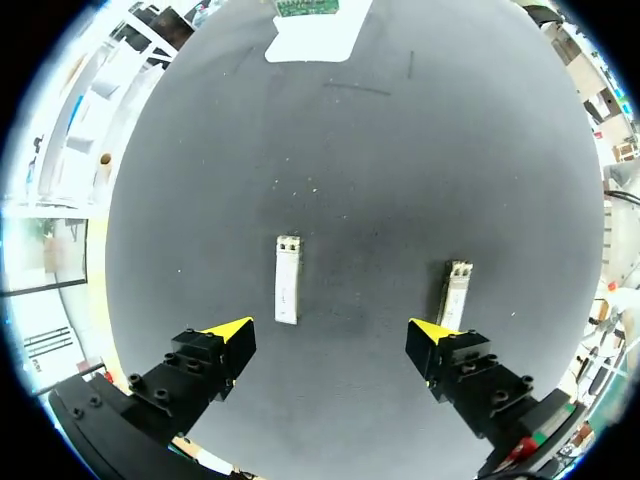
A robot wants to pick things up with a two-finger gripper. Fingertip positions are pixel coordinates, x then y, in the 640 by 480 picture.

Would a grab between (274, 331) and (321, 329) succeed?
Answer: No

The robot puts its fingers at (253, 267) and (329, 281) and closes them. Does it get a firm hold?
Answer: Yes

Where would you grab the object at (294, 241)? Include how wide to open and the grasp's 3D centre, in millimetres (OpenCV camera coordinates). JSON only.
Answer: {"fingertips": [[263, 277], [317, 284]], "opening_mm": 37, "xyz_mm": [-27, 24, 135]}

